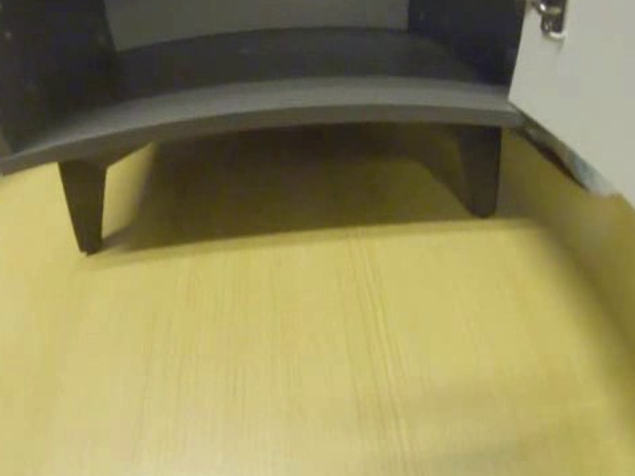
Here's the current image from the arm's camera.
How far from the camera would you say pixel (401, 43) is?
approximately 41.0 centimetres

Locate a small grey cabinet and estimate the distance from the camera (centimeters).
(253, 43), 42.0 centimetres

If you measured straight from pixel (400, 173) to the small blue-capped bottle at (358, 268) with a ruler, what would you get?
I can't find the small blue-capped bottle in this picture.

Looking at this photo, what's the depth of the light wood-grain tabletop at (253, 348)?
approximately 25.6 centimetres

